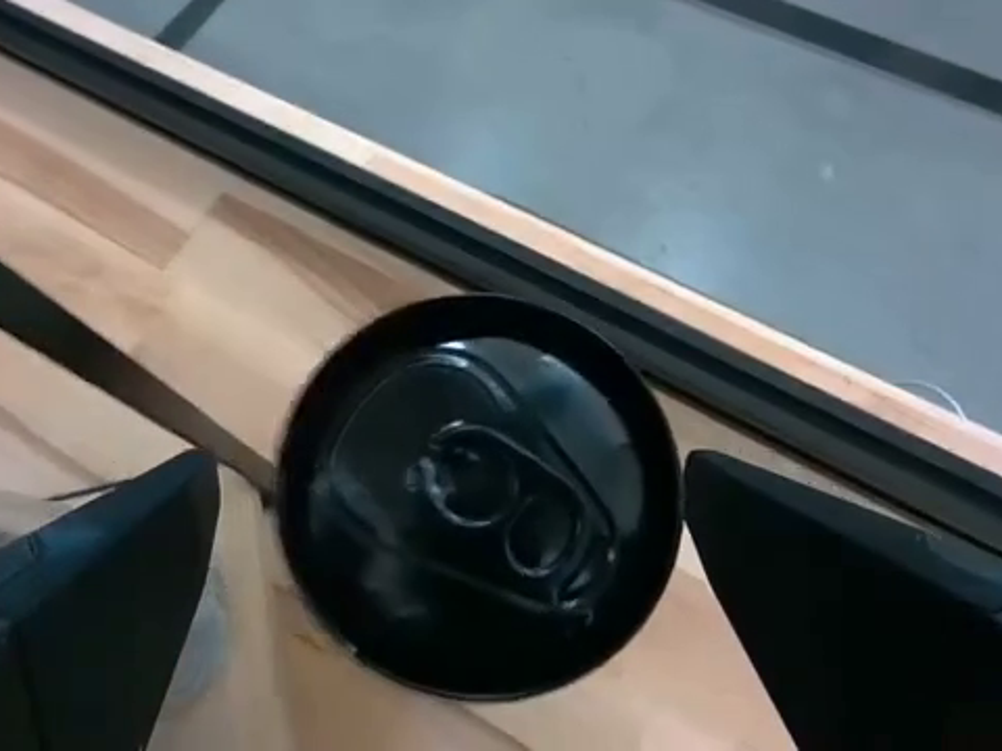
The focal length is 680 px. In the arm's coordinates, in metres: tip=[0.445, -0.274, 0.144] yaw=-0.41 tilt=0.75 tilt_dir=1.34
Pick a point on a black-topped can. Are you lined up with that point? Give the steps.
Black-topped can: pixel (474, 495)
Spot straight below the gripper: (468, 485)
Gap right in the picture ≈ 0.002 m
Gap up in the picture ≈ -0.006 m
Picture right, in the arm's axes = (cos(yaw), sin(yaw)) = (cos(-0.41), sin(-0.41)) = (0.917, -0.399)
Picture up, in the arm's axes = (-sin(yaw), cos(yaw)) = (0.399, 0.917)
Move = gap right × picture right + gap up × picture up = 0.002 × (0.917, -0.399) + (-0.006) × (0.399, 0.917) = (-0.001, -0.006) m
Target = tip + move = (0.445, -0.274) + (-0.001, -0.006) = (0.444, -0.280) m
Length of the move = √((-0.001)² + (-0.006)²) = 0.006 m
Lined up (within 0.02 m)? 0.006 < 0.02, so yes
